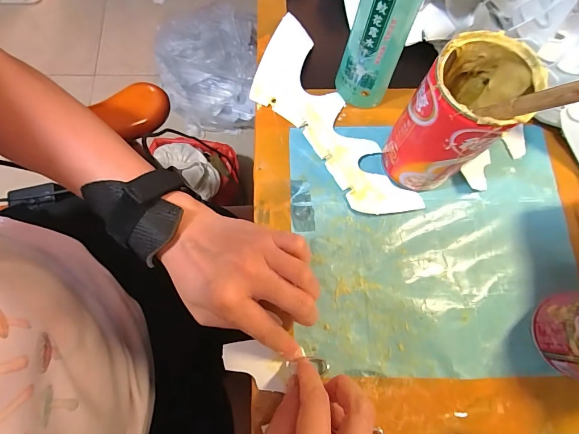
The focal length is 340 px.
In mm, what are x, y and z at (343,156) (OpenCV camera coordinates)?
(49, -55, 313)

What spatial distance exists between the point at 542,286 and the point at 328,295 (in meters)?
0.179

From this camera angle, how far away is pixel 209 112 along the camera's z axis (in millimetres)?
1095

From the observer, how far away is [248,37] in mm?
1095

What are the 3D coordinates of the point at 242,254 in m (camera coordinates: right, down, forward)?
(-0.033, 0.027, 0.243)

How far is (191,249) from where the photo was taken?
0.254 m

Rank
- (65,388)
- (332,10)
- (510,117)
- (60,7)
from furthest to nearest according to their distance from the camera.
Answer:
1. (60,7)
2. (332,10)
3. (65,388)
4. (510,117)

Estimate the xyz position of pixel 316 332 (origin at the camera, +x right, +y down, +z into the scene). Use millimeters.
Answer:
(22, 94, 281)

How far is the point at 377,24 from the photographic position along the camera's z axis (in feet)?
0.793

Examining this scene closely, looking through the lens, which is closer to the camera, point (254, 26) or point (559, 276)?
point (559, 276)

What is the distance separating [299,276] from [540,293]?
0.209 m

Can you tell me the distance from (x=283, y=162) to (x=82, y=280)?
237mm

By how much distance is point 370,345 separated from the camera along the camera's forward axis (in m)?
0.279

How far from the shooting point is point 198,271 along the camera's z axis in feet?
0.801

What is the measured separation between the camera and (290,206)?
306 millimetres

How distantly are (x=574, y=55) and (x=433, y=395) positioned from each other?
28.7cm

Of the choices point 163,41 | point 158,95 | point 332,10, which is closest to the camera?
point 332,10

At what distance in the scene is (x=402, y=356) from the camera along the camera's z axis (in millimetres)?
275

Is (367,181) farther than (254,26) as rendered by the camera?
No

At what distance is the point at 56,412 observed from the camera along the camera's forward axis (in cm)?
22.7

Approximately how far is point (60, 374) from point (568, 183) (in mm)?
437

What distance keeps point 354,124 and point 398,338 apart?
195 millimetres

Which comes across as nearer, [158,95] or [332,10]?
[332,10]
